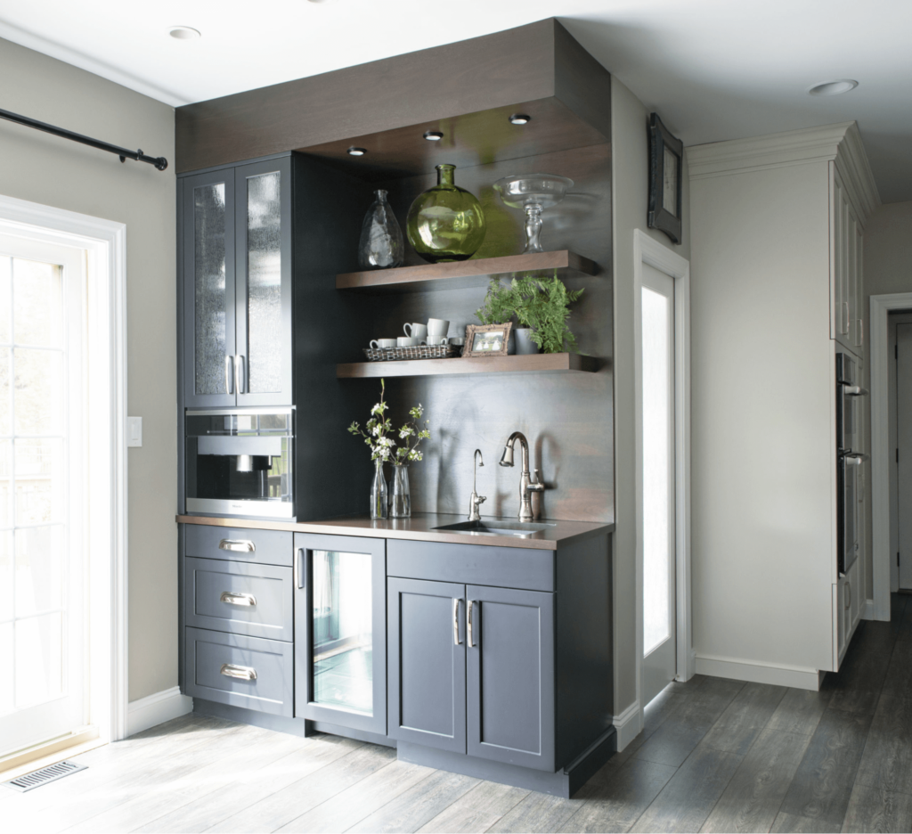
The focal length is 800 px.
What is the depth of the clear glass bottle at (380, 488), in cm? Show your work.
Opposite edges: (378, 457), (378, 518)
Actual span ≈ 25.5 cm
Apparent span = 518 − 457 = 61 px
Distance from the camera = focal length × actual span ÷ apparent span = 800 × 25.5 ÷ 61 = 334.4 cm
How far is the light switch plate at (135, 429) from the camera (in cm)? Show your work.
Opposite edges: (134, 416), (134, 447)
Actual span ≈ 12.5 cm
Apparent span = 447 − 416 = 31 px
Distance from the camera = focal length × actual span ÷ apparent span = 800 × 12.5 ÷ 31 = 322.6 cm
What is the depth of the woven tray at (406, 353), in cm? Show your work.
Opposite edges: (365, 356), (461, 349)
Actual span ≈ 38.9 cm
Apparent span = √((461 − 365)² + (356 − 349)²) = 96 px
Distance from the camera = focal length × actual span ÷ apparent span = 800 × 38.9 ÷ 96 = 324.2 cm
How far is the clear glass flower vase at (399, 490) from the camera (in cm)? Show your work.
Opposite edges: (400, 463), (399, 518)
Actual span ≈ 22.4 cm
Apparent span = √((400 − 399)² + (518 − 463)²) = 55 px
Distance from the camera = focal length × actual span ÷ apparent span = 800 × 22.4 ÷ 55 = 325.8 cm
